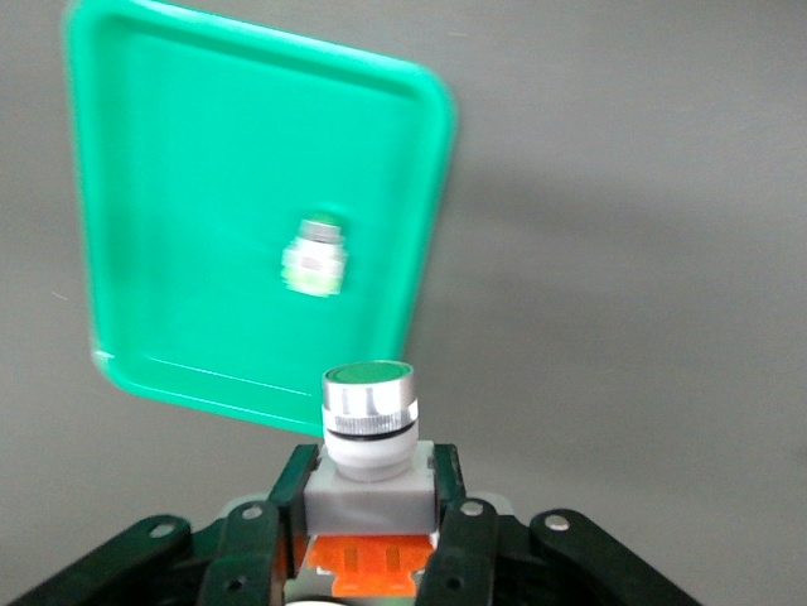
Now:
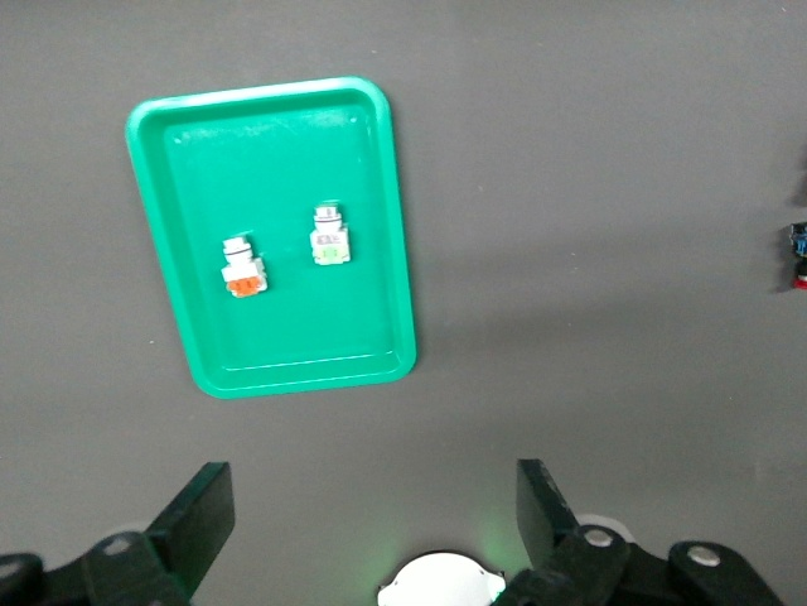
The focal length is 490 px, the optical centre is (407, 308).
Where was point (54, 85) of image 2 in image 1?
out of view
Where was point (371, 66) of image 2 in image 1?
[447, 52]
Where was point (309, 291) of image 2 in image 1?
[272, 305]
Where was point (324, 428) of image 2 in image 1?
[246, 453]
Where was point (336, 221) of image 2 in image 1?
[331, 244]
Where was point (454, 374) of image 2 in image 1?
hidden
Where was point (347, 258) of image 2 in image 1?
[329, 291]
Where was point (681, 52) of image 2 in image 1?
out of view
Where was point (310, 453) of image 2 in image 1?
[222, 471]
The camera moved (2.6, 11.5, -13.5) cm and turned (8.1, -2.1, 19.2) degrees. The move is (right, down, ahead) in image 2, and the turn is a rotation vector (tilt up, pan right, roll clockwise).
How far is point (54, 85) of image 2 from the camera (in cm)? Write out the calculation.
In image 1: out of view, so can't triangulate
Estimated depth ≈ 49.1 cm
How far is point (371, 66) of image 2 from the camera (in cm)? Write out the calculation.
In image 1: (447, 52)
Lens distortion: small
Corrected for the turn = (447, 52) rotated by (-8.1, 2.1, -19.2) degrees = (392, 132)
Shift in y = 132 − 66 = 66 px
Pixels from centre = 132 − 308 = -176 px
Depth = (focal length × move down − pixels from centre × move ahead) ÷ shift = (490 × 11.5 − (-176) × (-13.5)) ÷ 66 = (5635 − 2376) ÷ 66 = 3259 ÷ 66 = 49.4 cm
